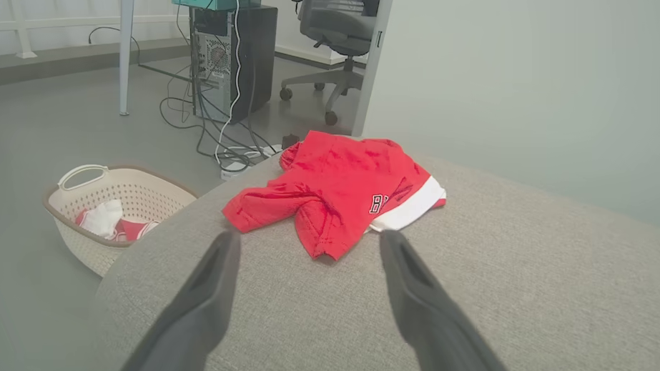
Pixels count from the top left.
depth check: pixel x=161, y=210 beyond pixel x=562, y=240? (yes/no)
Yes.
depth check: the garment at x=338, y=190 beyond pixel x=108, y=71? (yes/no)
No.
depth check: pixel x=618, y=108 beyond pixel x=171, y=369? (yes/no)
Yes.
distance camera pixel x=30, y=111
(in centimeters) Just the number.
149.5
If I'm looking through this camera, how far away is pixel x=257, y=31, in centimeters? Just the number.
164.0
